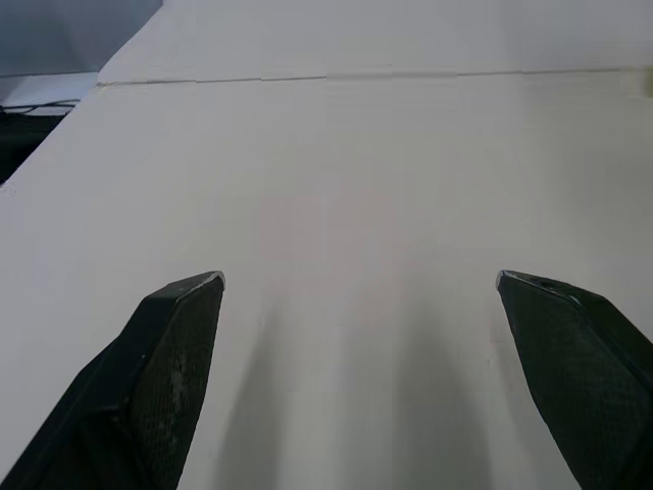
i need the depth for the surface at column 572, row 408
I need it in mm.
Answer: 71 mm.
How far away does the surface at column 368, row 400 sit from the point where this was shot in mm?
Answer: 118 mm.
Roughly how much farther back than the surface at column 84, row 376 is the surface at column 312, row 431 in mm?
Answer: 52 mm.
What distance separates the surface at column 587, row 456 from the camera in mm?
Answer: 67 mm.
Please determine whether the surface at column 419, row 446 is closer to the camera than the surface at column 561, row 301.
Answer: No.
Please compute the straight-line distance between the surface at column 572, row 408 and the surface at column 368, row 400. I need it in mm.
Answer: 59 mm.
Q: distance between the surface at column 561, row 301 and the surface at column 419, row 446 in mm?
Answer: 58 mm.
